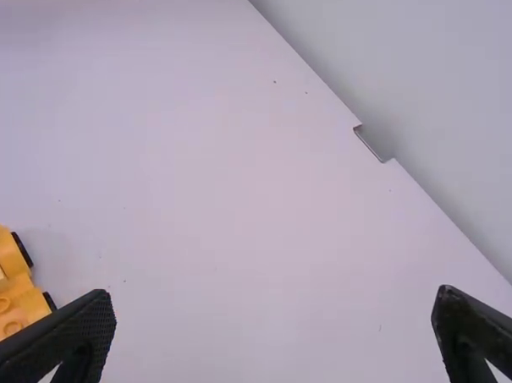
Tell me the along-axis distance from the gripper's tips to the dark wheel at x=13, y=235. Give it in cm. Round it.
11 centimeters

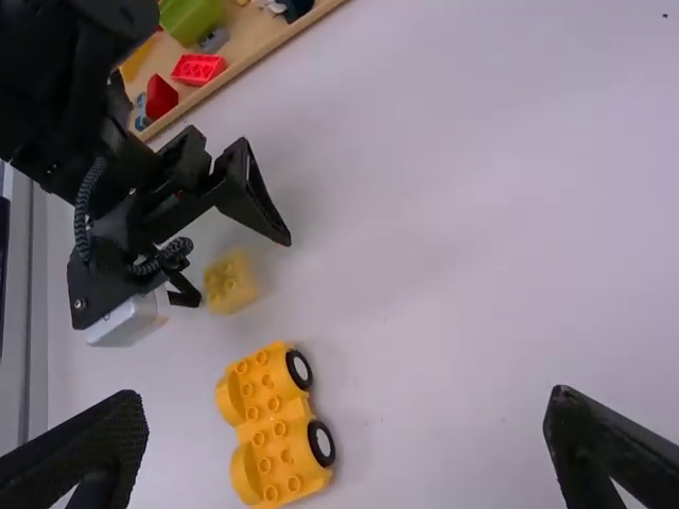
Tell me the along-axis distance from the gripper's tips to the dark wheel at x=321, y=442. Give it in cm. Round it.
11 centimeters

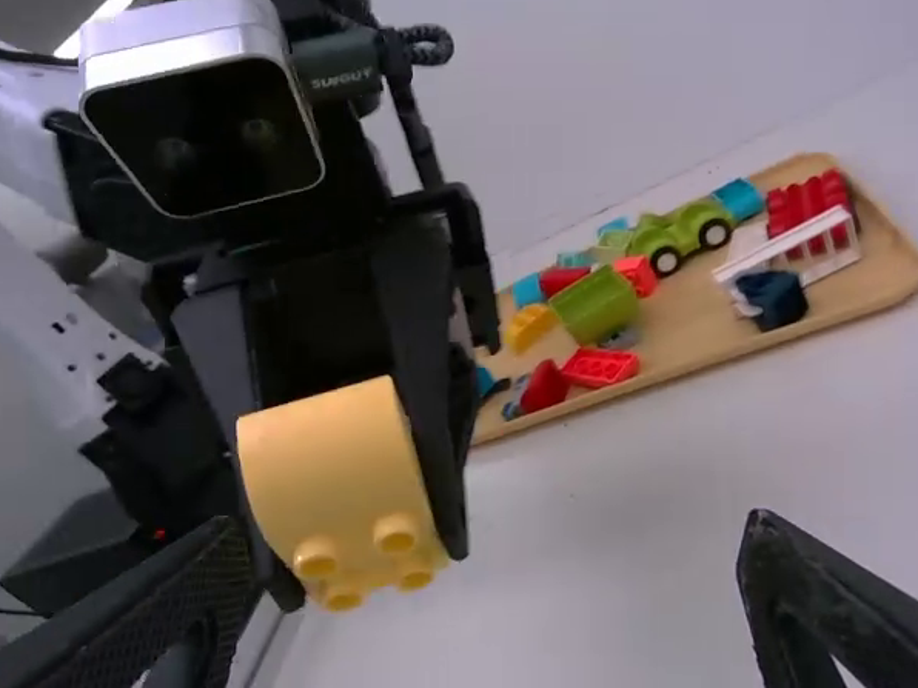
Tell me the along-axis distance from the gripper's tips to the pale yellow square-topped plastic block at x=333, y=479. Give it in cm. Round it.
2 centimeters

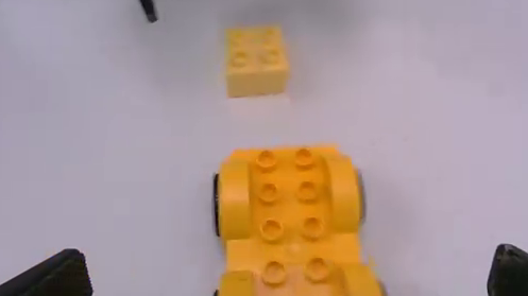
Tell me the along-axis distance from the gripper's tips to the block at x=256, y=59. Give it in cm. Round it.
14 centimeters

